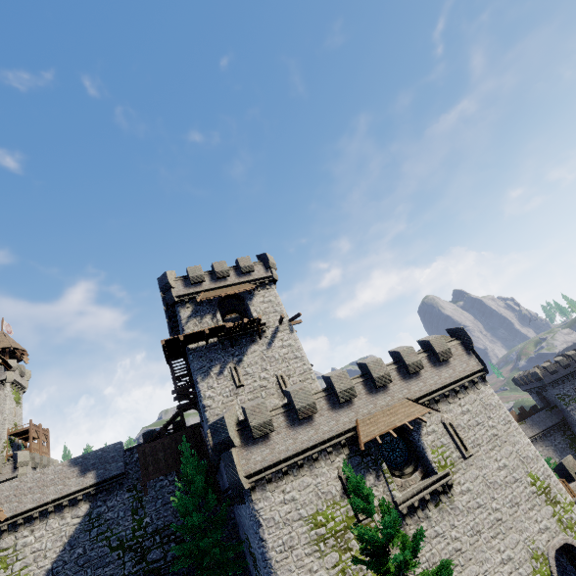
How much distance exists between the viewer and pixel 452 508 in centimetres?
1898

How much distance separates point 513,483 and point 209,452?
20.3 meters

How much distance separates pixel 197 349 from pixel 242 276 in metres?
8.53

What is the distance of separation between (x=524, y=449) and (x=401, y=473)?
952 centimetres

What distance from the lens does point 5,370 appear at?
49.0 metres

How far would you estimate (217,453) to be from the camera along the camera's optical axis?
1817 cm

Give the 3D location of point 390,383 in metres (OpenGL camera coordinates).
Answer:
(7.20, -6.85, -22.36)

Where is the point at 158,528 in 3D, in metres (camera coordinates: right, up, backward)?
(-10.68, -19.81, -25.65)

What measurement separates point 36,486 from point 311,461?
76.5 ft

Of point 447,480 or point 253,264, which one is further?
point 253,264

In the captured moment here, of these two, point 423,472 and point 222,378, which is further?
point 222,378

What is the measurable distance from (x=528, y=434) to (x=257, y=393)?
6001 cm

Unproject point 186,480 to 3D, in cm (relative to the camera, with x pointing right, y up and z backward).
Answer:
(-775, -1474, -2382)

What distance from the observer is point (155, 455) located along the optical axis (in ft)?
93.1

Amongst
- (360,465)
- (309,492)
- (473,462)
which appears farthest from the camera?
(473,462)

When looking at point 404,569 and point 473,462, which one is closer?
point 404,569

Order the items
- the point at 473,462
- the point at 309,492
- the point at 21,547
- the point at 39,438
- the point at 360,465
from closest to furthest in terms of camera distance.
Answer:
the point at 309,492 → the point at 360,465 → the point at 473,462 → the point at 21,547 → the point at 39,438

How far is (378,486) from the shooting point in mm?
18834

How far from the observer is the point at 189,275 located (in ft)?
97.4

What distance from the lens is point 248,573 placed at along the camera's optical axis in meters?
25.1

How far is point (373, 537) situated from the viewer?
14.2m

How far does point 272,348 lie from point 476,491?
17.2m

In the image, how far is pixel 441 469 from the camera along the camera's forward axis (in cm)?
1990
